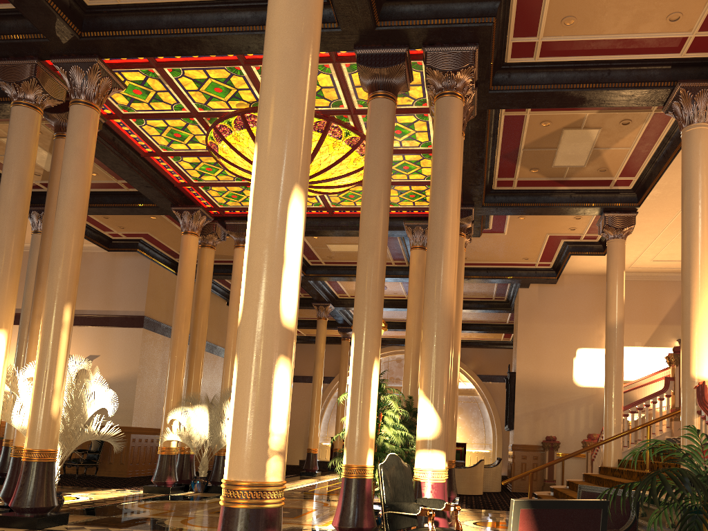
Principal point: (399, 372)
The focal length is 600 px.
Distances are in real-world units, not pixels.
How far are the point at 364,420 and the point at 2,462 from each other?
9.60 m

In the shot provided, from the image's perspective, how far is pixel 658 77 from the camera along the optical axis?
7.77 metres

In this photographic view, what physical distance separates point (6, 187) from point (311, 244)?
328 inches

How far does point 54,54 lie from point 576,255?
11.1 meters

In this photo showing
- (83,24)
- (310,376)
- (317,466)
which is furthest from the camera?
(310,376)

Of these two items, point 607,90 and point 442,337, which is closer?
point 442,337

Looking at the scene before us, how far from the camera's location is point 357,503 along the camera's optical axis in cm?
668

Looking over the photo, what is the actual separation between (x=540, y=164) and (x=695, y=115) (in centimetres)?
329

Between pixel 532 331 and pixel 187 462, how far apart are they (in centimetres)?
1001

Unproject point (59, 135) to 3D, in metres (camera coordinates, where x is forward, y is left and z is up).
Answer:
(8.65, 4.96, 3.41)

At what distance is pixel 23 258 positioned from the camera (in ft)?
55.6

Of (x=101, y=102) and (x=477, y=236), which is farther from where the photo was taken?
(x=477, y=236)

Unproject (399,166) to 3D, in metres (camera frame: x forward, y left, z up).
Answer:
(10.93, 0.08, 3.74)

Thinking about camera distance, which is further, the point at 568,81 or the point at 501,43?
the point at 568,81

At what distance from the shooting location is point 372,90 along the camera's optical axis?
24.1 feet

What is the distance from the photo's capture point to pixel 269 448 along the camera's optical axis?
343cm

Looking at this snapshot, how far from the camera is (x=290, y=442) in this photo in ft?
96.0

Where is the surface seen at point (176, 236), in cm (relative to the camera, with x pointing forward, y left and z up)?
(1535, 579, 348)

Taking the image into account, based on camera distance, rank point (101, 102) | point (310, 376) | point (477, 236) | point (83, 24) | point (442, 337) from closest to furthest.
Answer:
1. point (442, 337)
2. point (83, 24)
3. point (101, 102)
4. point (477, 236)
5. point (310, 376)

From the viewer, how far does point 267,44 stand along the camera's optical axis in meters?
3.76

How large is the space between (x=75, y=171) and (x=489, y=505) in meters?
9.53

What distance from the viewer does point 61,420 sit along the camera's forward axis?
7903mm

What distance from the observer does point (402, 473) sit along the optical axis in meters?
5.38
